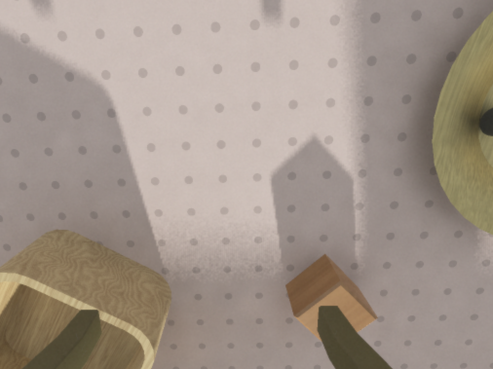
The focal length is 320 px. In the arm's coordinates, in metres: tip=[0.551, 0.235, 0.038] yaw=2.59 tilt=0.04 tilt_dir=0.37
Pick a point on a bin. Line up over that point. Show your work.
Bin: at (37, 318)
Spot straight below the gripper: (215, 256)
Gap right in the image ≈ -0.126 m
Gap up in the image ≈ -0.047 m
Image right, in the arm's axes = (cos(yaw), sin(yaw)) = (cos(2.59), sin(2.59)) = (-0.852, 0.524)
Image up, in the arm's axes = (-sin(yaw), cos(yaw)) = (-0.524, -0.852)
Move = gap right × image right + gap up × image up = -0.126 × (-0.852, 0.524) + (-0.047) × (-0.524, -0.852) = (0.132, -0.026) m
New position = tip + move = (0.551, 0.235) + (0.132, -0.026) = (0.683, 0.209) m
Length of the move = √(0.132² + (-0.026)²) = 0.135 m
Lined up already (within 0.02 m)? 0.135 ≥ 0.02, so no
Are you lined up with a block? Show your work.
Block: at (327, 292)
Spot straight below the gripper: (215, 256)
Gap right in the image ≈ 0.064 m
Gap up in the image ≈ -0.004 m
Image right, in the arm's axes = (cos(yaw), sin(yaw)) = (cos(2.59), sin(2.59)) = (-0.852, 0.524)
Image up, in the arm's axes = (-sin(yaw), cos(yaw)) = (-0.524, -0.852)
Move = gap right × image right + gap up × image up = 0.064 × (-0.852, 0.524) + (-0.004) × (-0.524, -0.852) = (-0.052, 0.037) m
New position = tip + move = (0.551, 0.235) + (-0.052, 0.037) = (0.499, 0.272) m
Length of the move = √((-0.052)² + 0.037²) = 0.064 m
Lined up (within 0.02 m)? 0.064 ≥ 0.02, so no
